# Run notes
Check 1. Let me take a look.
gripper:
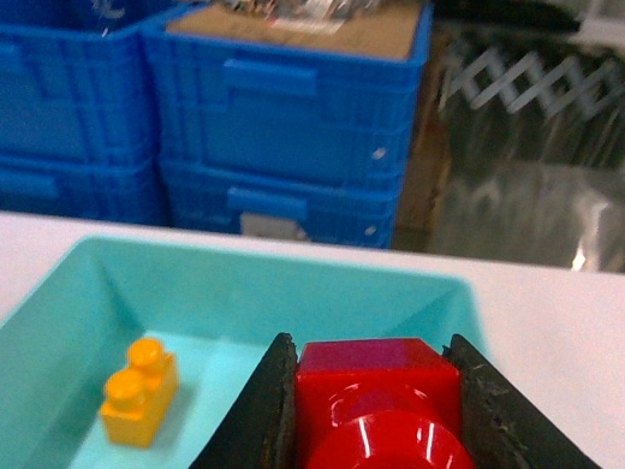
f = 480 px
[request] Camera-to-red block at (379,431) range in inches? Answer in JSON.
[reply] {"value_in": 2.7}
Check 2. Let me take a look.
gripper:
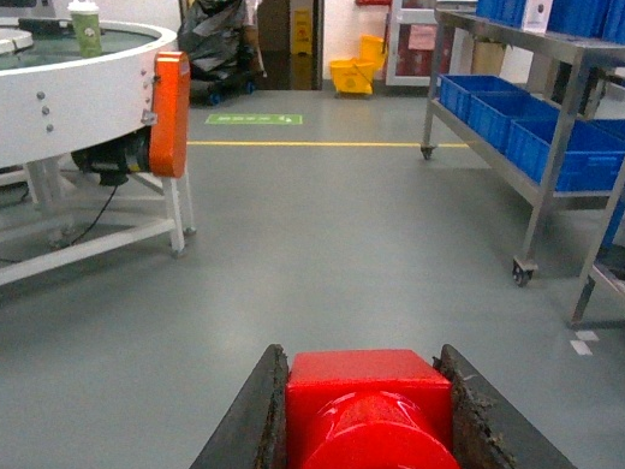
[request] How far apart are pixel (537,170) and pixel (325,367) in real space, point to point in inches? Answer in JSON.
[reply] {"value_in": 78.6}
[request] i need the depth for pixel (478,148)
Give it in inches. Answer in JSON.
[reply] {"value_in": 91.0}
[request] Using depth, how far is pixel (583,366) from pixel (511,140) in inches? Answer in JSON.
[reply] {"value_in": 39.0}
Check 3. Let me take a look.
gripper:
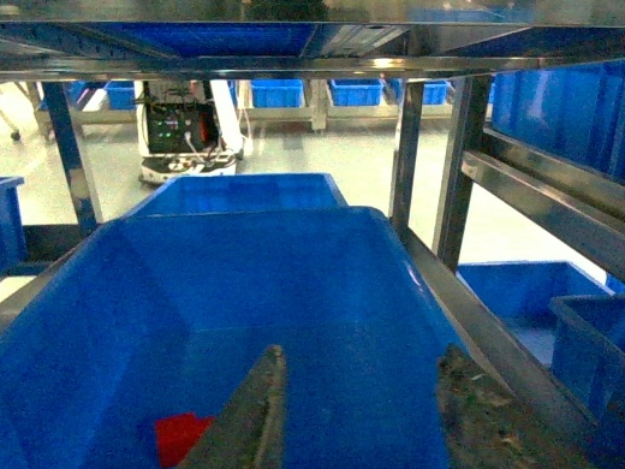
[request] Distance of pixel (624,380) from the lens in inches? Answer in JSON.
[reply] {"value_in": 12.7}
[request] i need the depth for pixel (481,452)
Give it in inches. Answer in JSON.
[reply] {"value_in": 3.1}
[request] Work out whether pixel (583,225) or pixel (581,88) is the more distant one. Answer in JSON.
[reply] {"value": "pixel (581,88)"}
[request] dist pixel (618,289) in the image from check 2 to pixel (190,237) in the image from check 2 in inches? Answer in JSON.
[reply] {"value_in": 67.0}
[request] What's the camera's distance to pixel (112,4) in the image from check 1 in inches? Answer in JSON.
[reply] {"value_in": 32.1}
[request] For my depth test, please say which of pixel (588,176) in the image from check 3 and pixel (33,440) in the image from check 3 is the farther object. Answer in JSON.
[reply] {"value": "pixel (588,176) in the image from check 3"}
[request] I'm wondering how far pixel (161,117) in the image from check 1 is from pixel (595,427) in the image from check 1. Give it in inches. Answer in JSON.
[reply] {"value_in": 22.1}
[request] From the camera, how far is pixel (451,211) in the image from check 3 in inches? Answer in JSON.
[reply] {"value_in": 39.3}
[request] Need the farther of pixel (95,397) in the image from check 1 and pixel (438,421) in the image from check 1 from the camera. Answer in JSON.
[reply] {"value": "pixel (95,397) in the image from check 1"}
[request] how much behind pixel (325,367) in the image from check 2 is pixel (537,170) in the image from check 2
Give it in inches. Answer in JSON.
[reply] {"value_in": 70.0}
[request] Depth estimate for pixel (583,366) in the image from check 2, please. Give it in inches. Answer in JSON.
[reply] {"value_in": 60.7}
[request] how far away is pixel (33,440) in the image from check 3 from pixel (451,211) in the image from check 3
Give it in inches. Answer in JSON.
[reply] {"value_in": 32.8}
